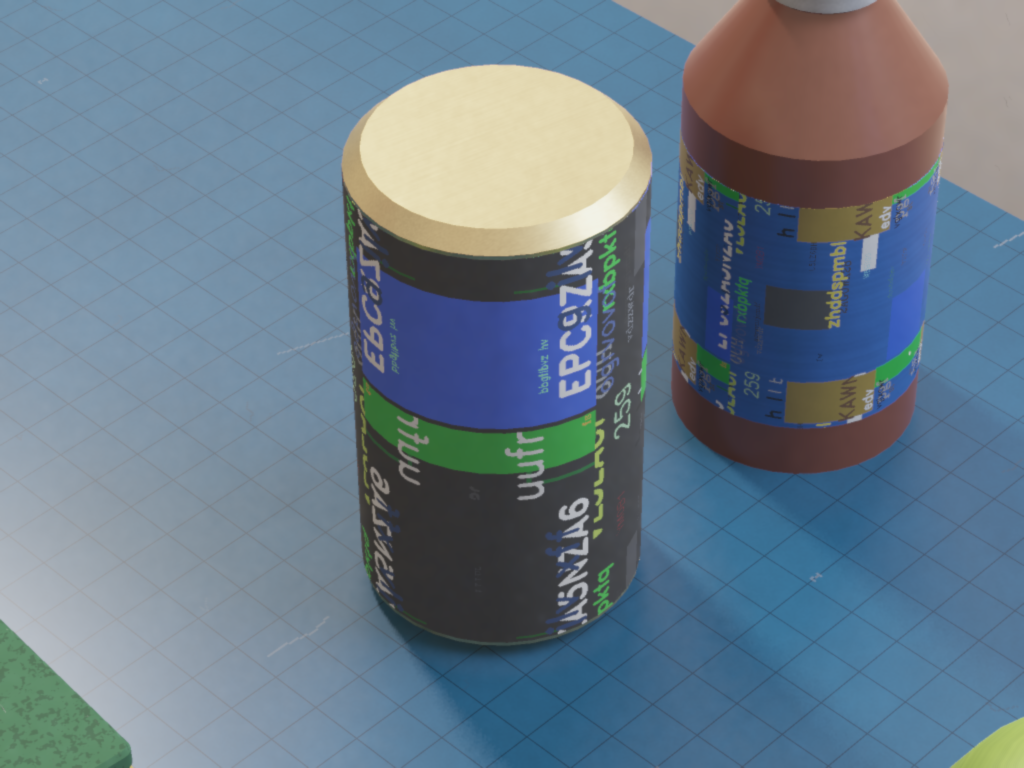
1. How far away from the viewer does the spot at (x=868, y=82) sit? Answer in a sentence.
Looking through the camera, the spot at (x=868, y=82) is about 68.3cm away.
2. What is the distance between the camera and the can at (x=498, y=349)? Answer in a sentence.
In this image, the depth of the can at (x=498, y=349) is roughly 63.9cm.
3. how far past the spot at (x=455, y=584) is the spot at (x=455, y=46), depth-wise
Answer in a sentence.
Seen from the camera, the spot at (x=455, y=46) lies further off than the spot at (x=455, y=584) by about 19.9cm.
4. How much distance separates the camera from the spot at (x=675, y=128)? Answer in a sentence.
The spot at (x=675, y=128) has a depth from the camera of 85.4cm.
